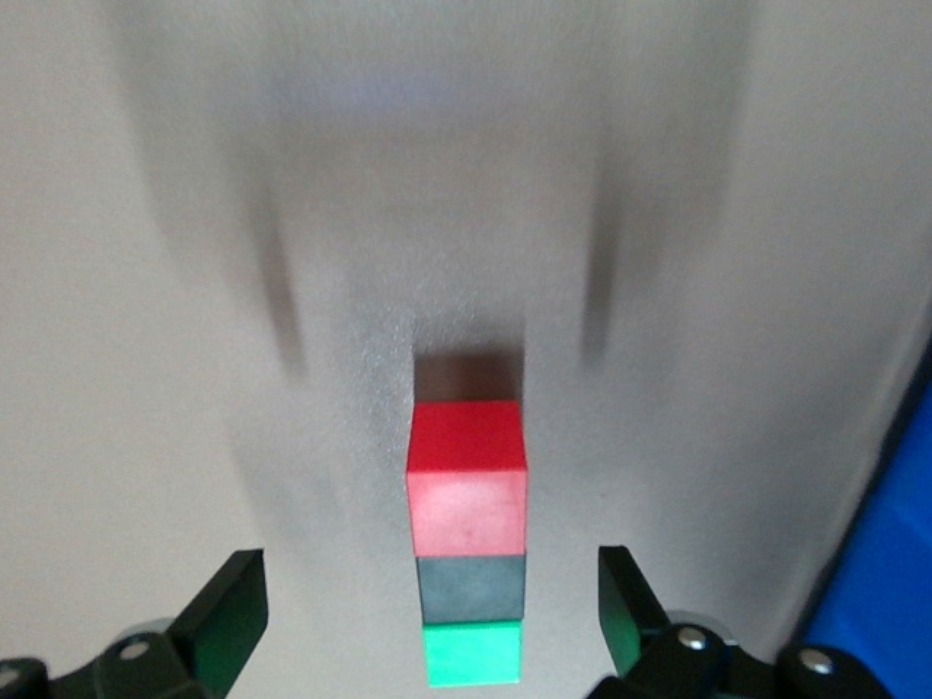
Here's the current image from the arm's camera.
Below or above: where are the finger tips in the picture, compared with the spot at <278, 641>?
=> above
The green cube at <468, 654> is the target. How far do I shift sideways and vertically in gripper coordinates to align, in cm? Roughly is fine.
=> 1 to the right; 5 down
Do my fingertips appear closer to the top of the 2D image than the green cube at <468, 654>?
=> yes
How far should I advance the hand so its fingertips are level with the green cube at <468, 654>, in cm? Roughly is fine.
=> 3
